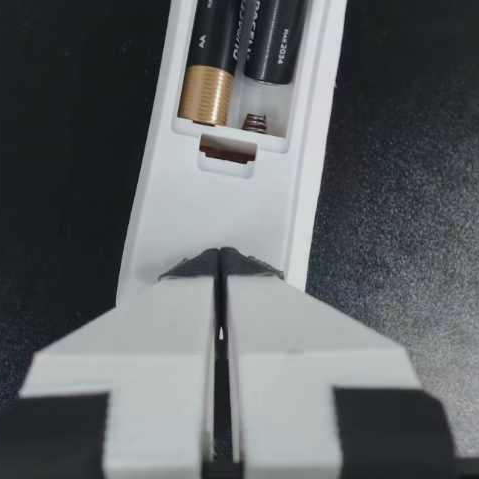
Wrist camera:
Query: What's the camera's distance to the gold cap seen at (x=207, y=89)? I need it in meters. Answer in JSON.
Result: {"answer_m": 0.174}
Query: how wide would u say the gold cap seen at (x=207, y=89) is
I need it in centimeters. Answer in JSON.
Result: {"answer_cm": 1.3}
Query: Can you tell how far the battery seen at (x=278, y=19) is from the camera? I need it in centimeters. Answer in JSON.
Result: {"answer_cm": 17.4}
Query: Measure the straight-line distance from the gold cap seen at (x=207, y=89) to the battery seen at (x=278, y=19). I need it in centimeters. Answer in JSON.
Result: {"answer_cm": 2.7}
